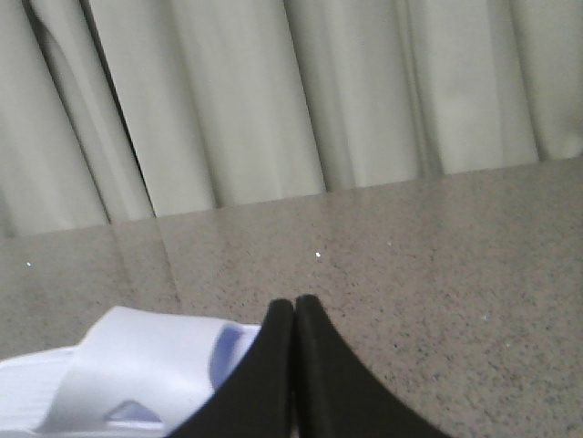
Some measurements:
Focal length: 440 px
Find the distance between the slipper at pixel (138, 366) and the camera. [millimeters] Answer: 251
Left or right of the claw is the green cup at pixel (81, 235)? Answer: no green cup visible
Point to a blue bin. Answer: not found
